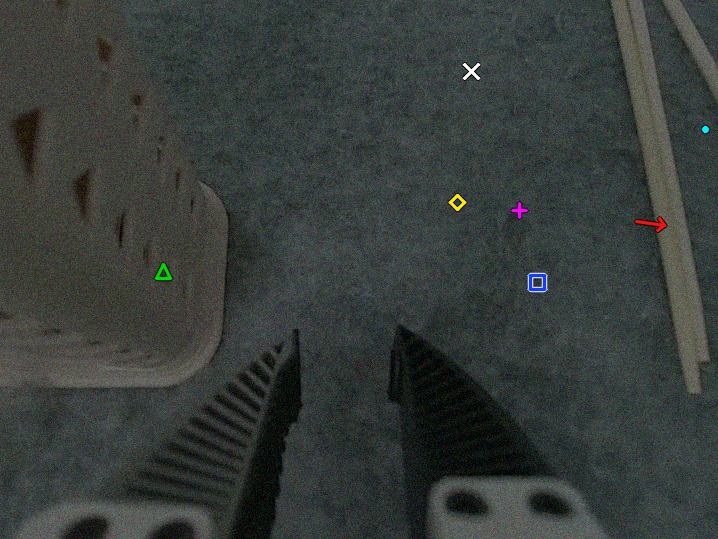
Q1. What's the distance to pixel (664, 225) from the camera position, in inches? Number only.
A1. 6.9

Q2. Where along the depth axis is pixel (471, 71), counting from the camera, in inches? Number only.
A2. 7.5

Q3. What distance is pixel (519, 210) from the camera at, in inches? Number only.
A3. 7.0

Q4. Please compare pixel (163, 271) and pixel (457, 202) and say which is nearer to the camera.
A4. pixel (163, 271)

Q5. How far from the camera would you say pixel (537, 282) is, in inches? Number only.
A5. 6.7

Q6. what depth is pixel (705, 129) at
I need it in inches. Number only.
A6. 7.2

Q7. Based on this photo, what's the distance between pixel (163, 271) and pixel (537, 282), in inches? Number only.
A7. 4.6

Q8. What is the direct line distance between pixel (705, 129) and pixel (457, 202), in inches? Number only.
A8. 3.7

